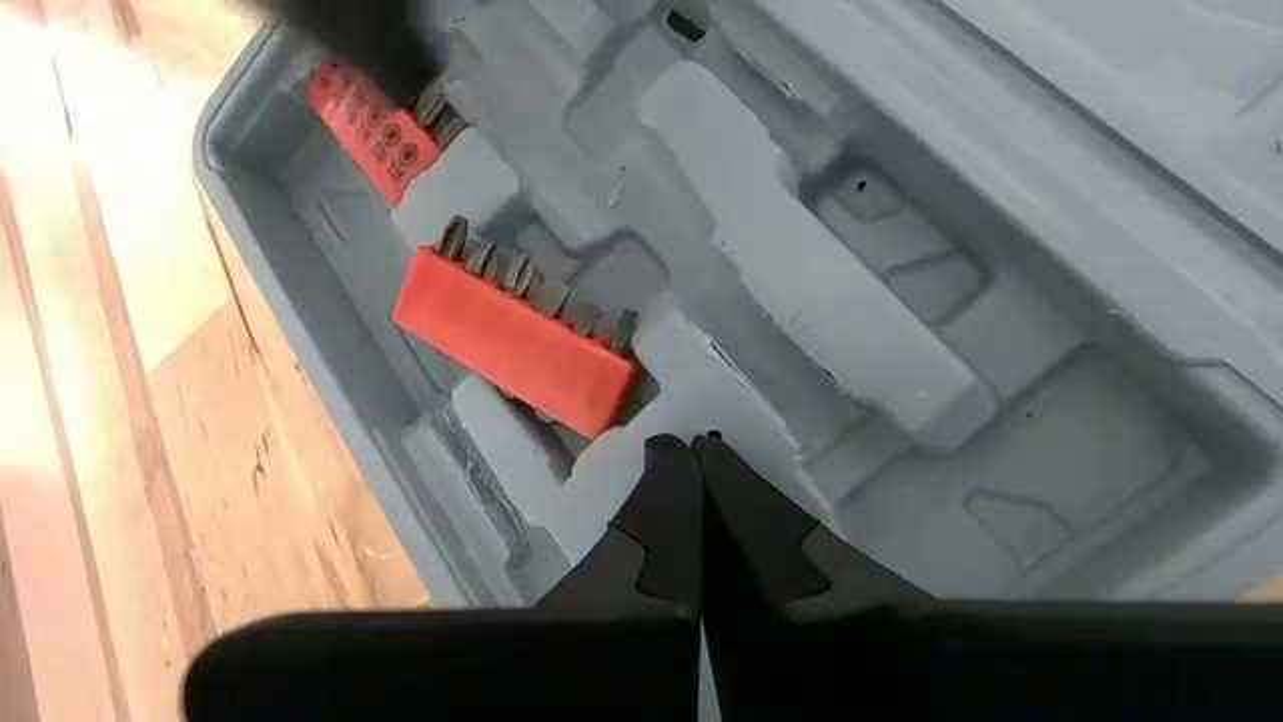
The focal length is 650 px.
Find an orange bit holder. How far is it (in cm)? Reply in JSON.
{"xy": [554, 368], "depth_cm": 12.0}
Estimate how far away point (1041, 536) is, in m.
0.10
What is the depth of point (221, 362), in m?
0.18
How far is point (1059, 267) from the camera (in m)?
0.10
